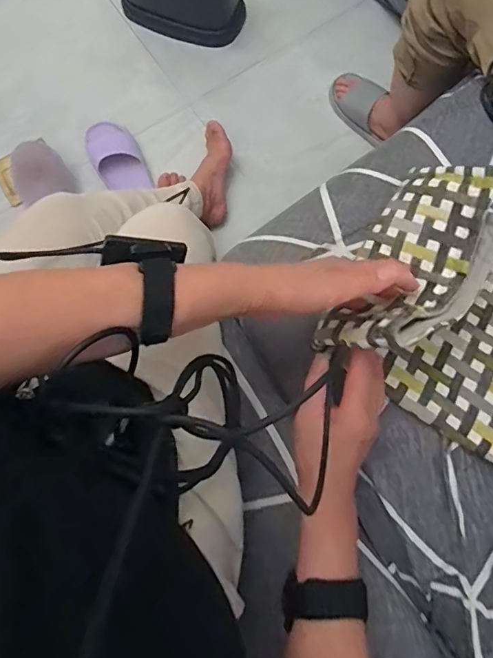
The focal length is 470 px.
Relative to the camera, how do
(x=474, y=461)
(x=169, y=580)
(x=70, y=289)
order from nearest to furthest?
(x=70, y=289), (x=169, y=580), (x=474, y=461)

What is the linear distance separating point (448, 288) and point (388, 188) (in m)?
0.155

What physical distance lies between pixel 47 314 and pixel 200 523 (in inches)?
9.57

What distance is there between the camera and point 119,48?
41.63 inches

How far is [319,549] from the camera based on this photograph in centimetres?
42.7

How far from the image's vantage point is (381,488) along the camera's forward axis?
1.709 ft

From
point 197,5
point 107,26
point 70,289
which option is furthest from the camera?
point 107,26

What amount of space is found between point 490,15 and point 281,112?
548 millimetres

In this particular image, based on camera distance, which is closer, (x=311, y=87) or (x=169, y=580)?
(x=169, y=580)

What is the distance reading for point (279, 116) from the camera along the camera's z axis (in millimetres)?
1007

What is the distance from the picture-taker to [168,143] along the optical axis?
99.3 centimetres

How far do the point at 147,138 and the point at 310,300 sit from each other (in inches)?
31.46

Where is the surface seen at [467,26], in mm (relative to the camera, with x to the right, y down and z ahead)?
(312, -424, 557)

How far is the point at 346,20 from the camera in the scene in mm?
1037

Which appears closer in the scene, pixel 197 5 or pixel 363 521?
pixel 363 521

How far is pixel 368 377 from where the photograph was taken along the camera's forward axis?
45.3 cm

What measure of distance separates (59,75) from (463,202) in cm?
104.2

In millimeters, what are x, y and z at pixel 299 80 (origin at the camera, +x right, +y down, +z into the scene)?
(125, -597, 996)

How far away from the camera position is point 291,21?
103.2cm

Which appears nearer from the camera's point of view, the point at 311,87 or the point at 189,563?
the point at 189,563

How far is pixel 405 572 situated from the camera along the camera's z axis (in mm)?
553

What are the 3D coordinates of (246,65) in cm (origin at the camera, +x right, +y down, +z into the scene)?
(-0.4, -64.2, 100.7)

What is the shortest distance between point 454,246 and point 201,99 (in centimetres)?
82.1
